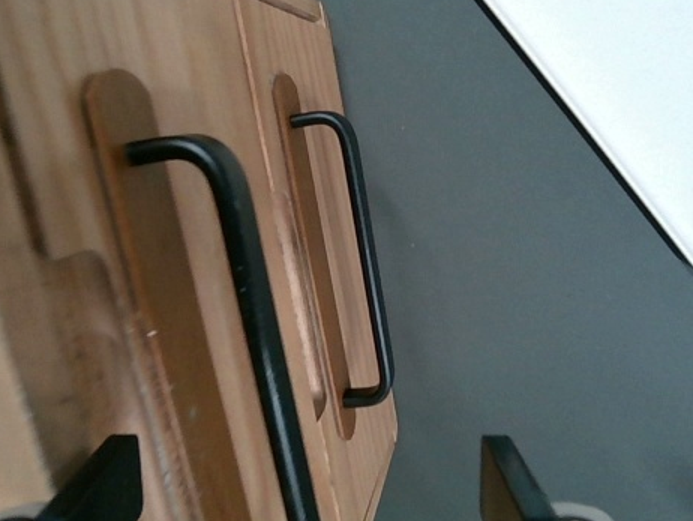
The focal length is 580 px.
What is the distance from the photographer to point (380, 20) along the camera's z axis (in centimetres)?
40.0

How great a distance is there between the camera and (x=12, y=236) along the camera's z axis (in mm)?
122

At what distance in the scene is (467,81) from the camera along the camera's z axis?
0.398m

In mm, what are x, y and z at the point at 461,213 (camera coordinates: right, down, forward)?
(83, -34, 422)

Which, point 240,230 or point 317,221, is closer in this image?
point 240,230

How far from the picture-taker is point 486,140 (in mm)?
405

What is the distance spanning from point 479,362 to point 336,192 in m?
0.188

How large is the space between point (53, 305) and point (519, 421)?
39.8 cm

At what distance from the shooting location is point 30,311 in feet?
0.407

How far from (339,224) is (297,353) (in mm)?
102

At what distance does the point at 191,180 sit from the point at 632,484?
41.8 cm

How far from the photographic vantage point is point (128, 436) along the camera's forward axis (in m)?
0.138

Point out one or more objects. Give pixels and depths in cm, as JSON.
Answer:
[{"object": "tray", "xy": [663, 53], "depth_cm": 36.5}]

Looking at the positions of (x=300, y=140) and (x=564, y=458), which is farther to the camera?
(x=564, y=458)

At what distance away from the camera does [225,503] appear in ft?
0.604

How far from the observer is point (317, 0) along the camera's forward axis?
394mm

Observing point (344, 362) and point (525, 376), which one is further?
point (525, 376)

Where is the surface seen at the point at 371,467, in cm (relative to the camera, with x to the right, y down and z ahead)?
(1.6, 13.4, 37.6)
